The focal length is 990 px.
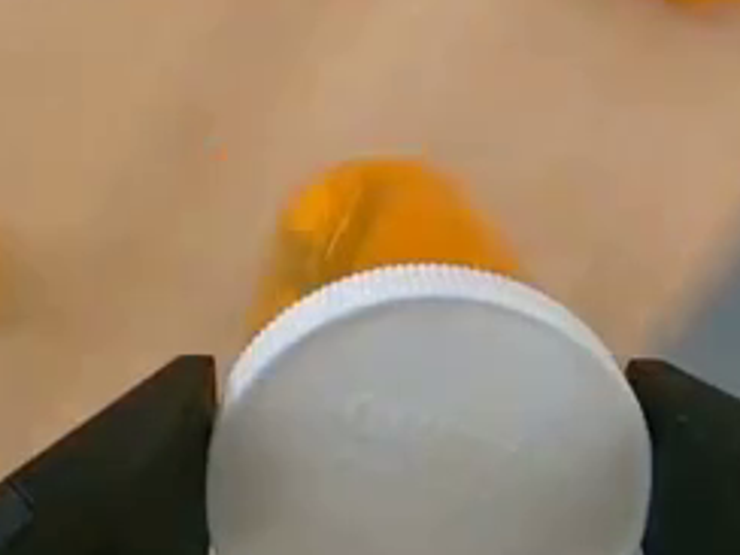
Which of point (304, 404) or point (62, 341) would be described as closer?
point (304, 404)

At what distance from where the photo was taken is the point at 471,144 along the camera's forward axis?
0.20m

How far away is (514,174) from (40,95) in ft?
0.32

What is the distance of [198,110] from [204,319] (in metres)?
0.04

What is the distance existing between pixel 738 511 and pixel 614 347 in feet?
0.40

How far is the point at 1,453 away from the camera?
0.21 metres

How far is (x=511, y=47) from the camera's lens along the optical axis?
0.20 metres

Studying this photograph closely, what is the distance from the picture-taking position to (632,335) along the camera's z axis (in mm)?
202

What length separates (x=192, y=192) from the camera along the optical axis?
0.20 meters

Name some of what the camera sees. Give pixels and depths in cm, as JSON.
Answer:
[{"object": "white cap", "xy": [429, 471], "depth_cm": 9.6}]

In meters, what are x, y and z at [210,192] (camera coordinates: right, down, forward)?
(-0.033, -0.017, 0.200)

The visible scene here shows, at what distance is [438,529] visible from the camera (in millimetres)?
97

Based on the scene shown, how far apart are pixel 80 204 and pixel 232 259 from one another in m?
0.03

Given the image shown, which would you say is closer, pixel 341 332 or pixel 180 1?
pixel 341 332

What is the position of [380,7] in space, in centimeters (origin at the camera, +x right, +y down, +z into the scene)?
(0.2, -5.4, 19.4)

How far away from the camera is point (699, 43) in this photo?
0.19 m

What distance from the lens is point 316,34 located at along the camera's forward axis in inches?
7.69
